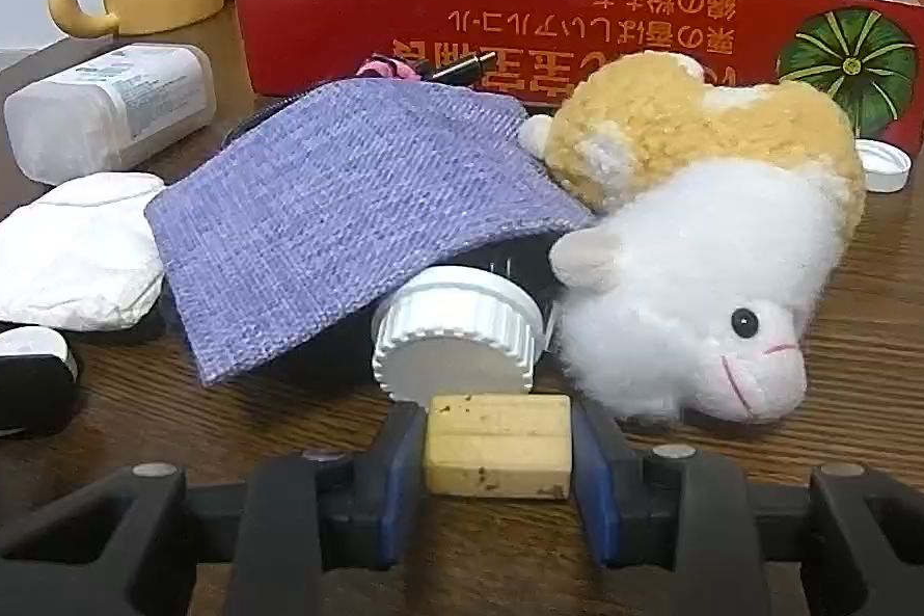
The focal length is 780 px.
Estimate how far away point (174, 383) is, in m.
0.200
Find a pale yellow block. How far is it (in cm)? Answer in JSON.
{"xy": [499, 446], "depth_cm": 16.2}
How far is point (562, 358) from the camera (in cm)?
17.7
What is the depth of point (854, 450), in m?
0.171
